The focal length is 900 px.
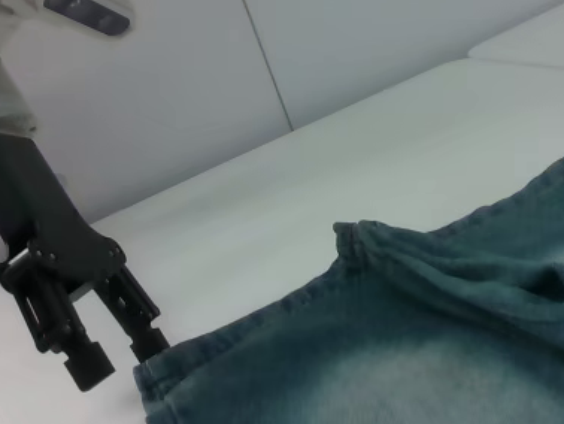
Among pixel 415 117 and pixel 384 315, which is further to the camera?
pixel 415 117

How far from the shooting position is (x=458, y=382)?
417mm

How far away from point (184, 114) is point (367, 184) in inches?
10.42

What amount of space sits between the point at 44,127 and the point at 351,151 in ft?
0.959

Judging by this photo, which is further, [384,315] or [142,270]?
[142,270]

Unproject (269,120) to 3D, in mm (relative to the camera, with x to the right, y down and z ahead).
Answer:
(-13, -94, 923)

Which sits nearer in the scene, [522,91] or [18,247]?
[18,247]

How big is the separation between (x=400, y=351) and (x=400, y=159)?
0.292 m

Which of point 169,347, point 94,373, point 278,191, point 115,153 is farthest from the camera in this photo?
point 115,153

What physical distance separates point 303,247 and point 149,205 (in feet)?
0.862

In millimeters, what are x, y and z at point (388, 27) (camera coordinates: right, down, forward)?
(111, -192, 932)

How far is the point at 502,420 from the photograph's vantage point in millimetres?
381

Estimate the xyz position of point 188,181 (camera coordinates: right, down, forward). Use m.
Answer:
(-0.091, -0.030, 0.884)

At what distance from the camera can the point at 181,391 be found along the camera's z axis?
502 mm

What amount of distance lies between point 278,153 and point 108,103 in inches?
6.61

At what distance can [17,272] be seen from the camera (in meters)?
0.478

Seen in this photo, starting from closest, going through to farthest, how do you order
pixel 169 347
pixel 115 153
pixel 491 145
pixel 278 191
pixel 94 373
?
pixel 94 373, pixel 169 347, pixel 491 145, pixel 278 191, pixel 115 153

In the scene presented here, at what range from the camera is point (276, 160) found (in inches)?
33.17

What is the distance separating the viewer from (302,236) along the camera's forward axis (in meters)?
0.654

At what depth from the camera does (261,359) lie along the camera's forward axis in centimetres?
50.3

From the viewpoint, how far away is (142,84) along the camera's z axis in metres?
0.874

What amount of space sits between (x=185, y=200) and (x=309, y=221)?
0.191 m

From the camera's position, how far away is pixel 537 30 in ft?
3.017
